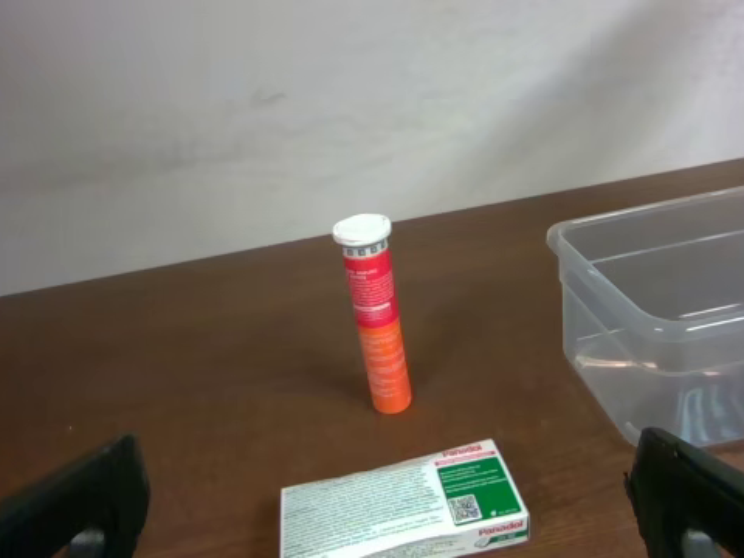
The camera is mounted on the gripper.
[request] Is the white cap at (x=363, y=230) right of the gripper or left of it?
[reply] left
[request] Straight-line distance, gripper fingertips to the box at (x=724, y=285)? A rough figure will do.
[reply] 38 cm
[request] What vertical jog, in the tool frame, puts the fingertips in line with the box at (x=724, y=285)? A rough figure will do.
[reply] down 10 cm
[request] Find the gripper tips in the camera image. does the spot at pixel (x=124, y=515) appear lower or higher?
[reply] lower
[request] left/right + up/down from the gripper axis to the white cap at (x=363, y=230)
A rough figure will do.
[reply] left 2 cm; down 3 cm
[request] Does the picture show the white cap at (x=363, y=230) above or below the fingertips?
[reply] above
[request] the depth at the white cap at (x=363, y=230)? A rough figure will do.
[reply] 28 cm
